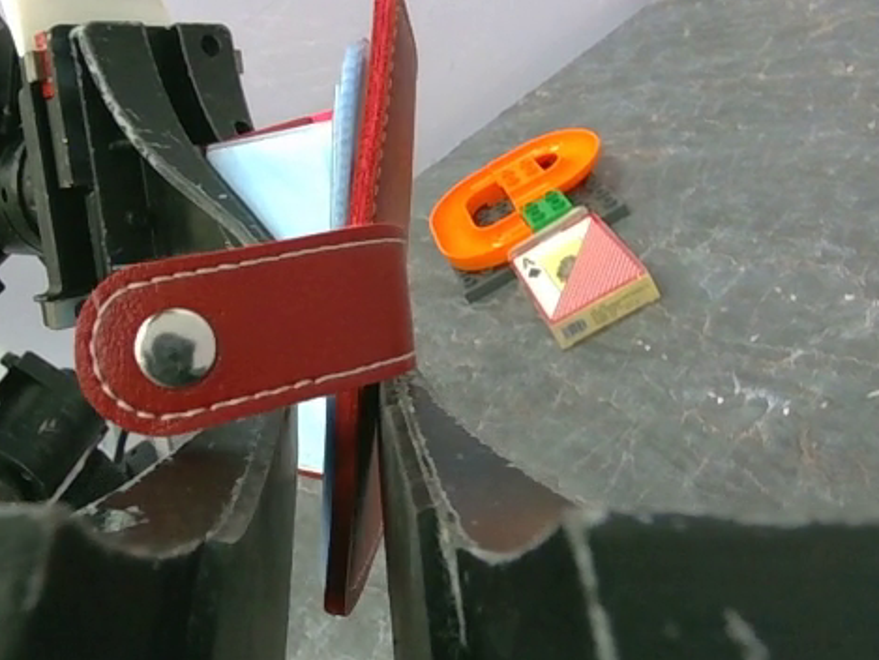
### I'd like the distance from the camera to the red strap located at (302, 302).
~106 millimeters

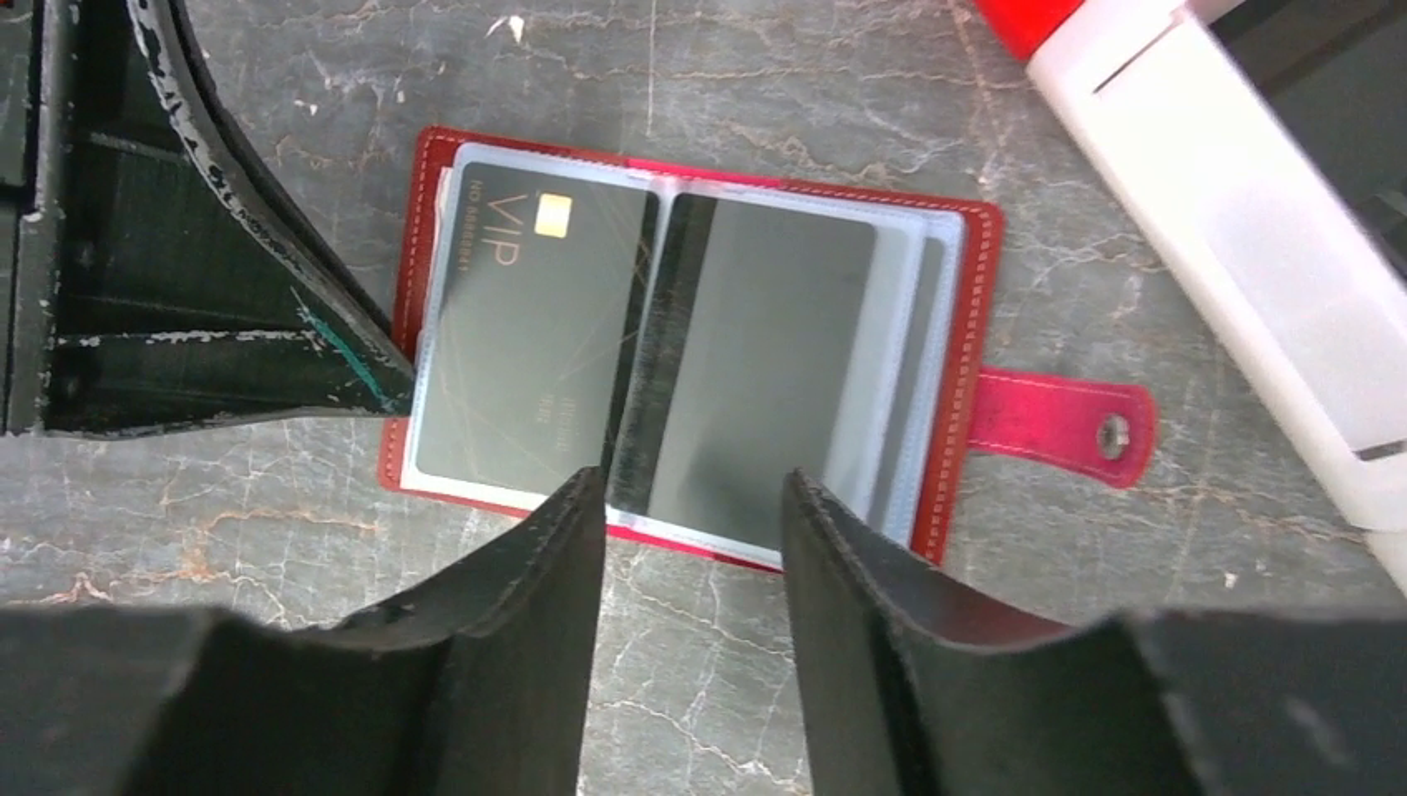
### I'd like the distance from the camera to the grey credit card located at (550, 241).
~193 millimeters

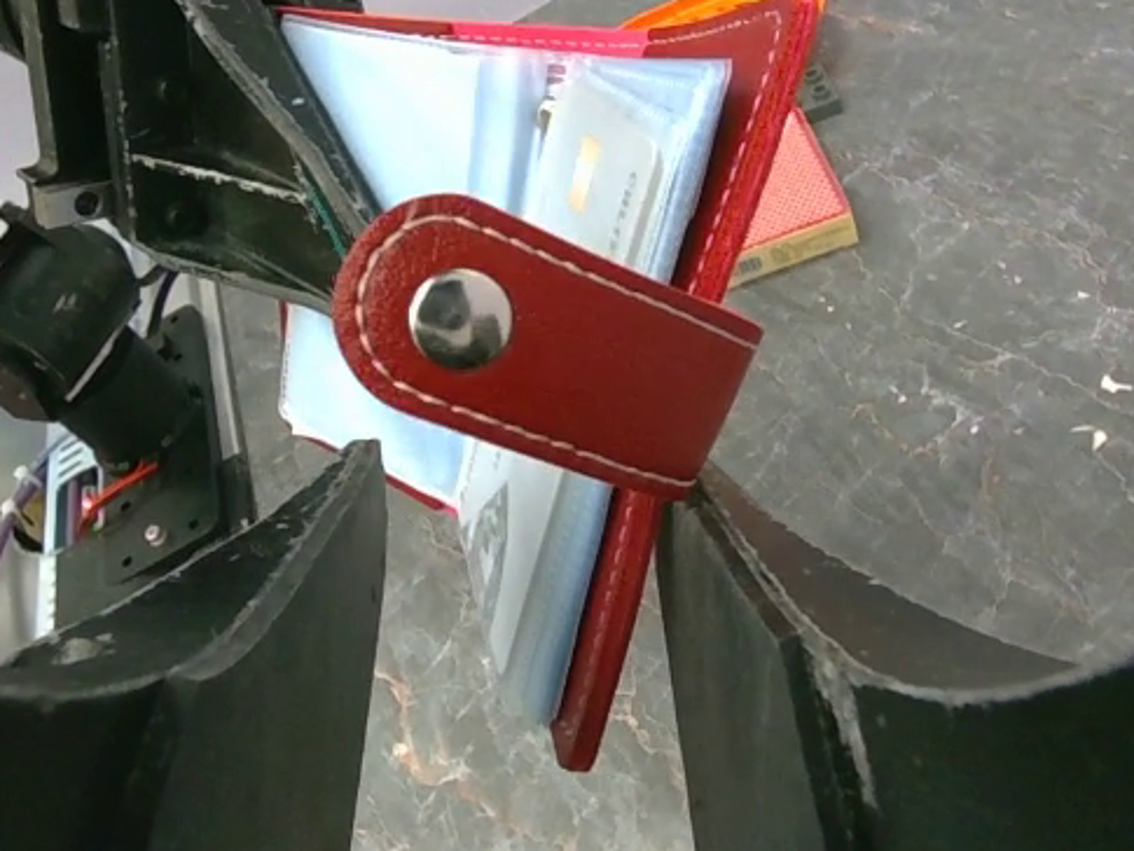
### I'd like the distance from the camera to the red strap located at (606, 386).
~110 millimeters

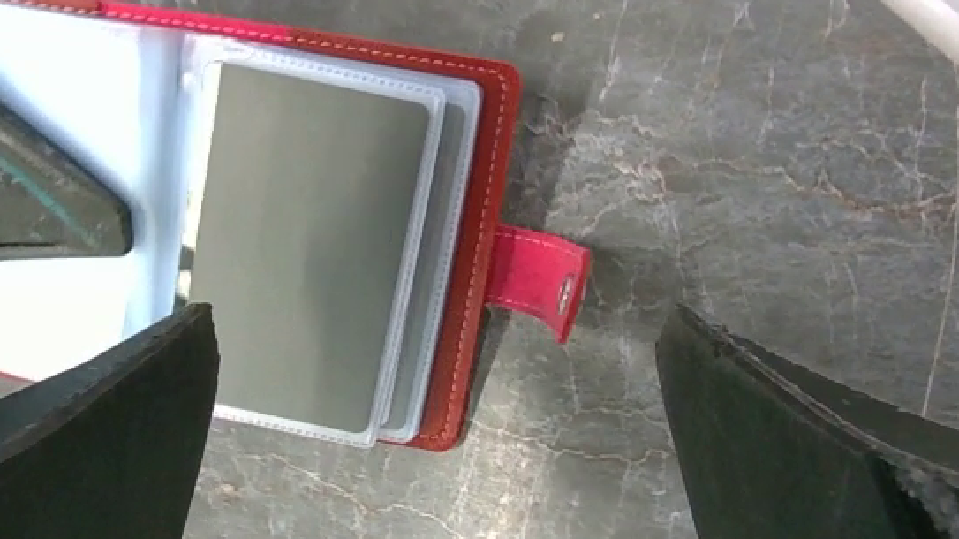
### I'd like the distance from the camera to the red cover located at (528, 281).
~189 millimeters

